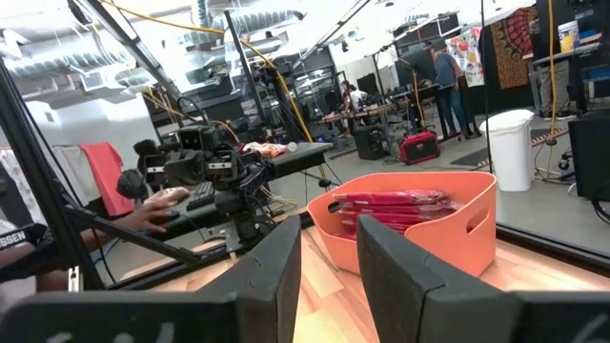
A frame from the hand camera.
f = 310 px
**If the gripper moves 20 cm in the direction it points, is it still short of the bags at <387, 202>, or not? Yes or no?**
Yes

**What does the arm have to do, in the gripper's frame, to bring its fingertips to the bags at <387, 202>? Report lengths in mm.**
Right 119 mm, down 154 mm and forward 338 mm

